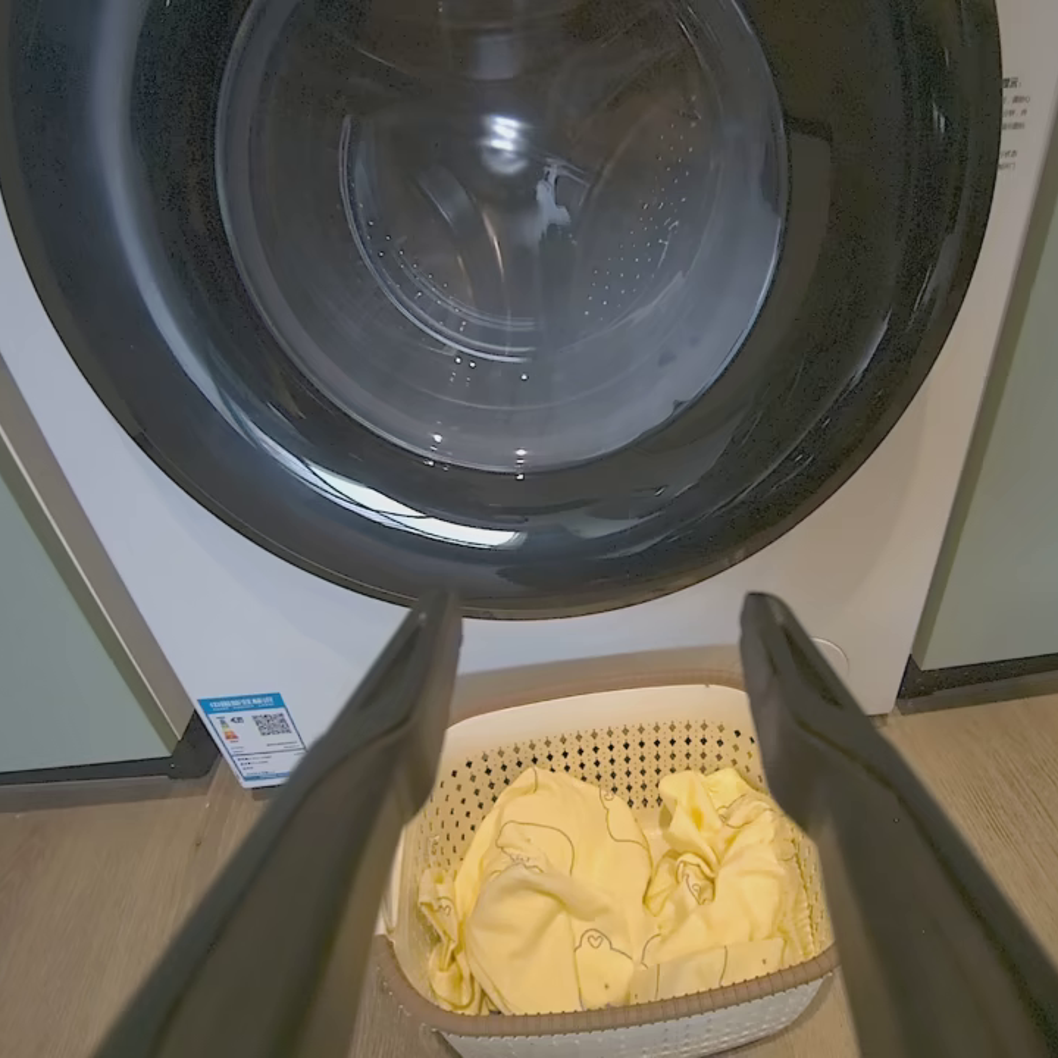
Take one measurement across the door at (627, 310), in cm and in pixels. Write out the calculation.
Physical size ≈ 46.4 cm
Endpoints: (46, 310), (957, 310)
Apparent size = 957 - 46 = 911 px
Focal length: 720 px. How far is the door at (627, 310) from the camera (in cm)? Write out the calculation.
Depth = focal length · physical size / apparent size = 720 · 46.4 / 911 = 36.7 cm
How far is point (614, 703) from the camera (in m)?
0.560
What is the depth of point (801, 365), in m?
0.407
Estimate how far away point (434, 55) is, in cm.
34.6
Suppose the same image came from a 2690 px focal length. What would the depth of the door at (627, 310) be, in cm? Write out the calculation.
Depth = focal length · physical size / apparent size = 2690 · 46.4 / 911 = 137.0 cm
